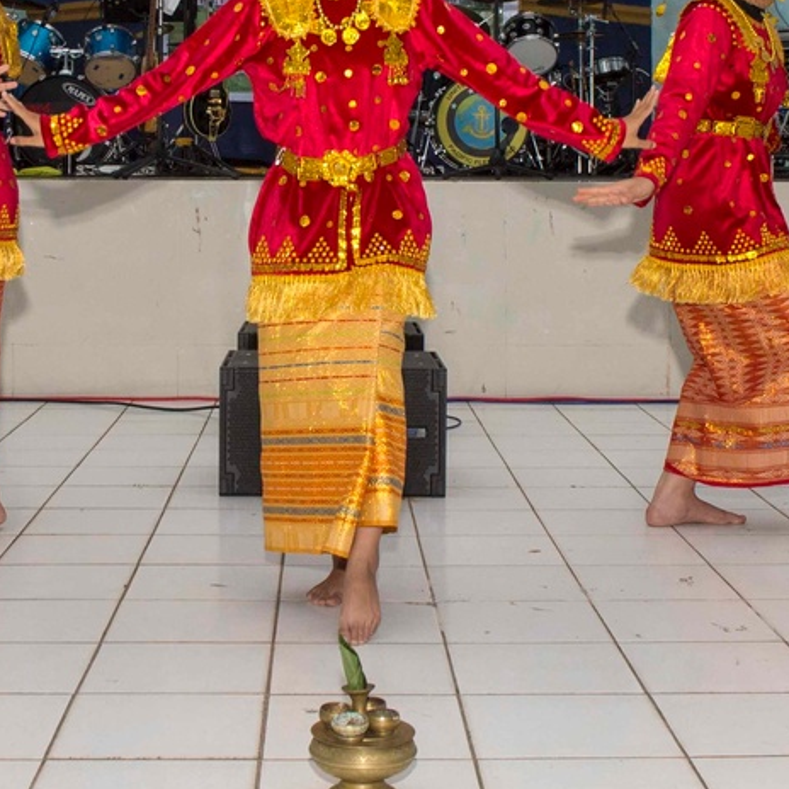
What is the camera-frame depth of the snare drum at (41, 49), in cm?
872.3
